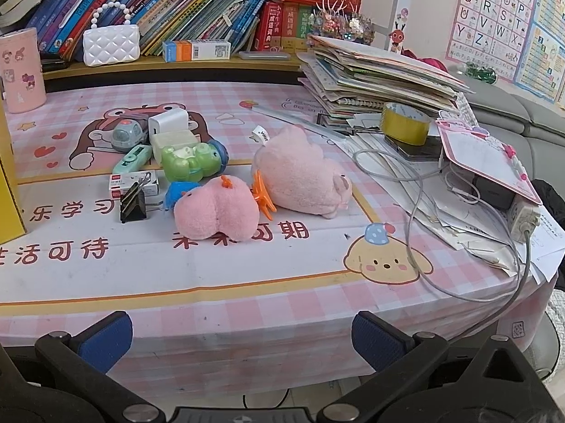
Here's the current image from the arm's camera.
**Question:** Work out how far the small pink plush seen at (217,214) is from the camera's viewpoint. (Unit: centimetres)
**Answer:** 30.8 centimetres.

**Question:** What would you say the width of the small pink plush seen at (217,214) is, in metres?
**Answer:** 0.054 metres.

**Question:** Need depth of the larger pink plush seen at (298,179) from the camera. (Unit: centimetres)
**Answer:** 33.0 centimetres.

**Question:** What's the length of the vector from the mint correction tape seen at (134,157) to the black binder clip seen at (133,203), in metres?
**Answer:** 0.090 metres.

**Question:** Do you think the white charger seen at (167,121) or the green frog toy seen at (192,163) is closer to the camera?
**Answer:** The green frog toy.

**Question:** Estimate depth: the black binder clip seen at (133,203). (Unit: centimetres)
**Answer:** 33.6 centimetres.

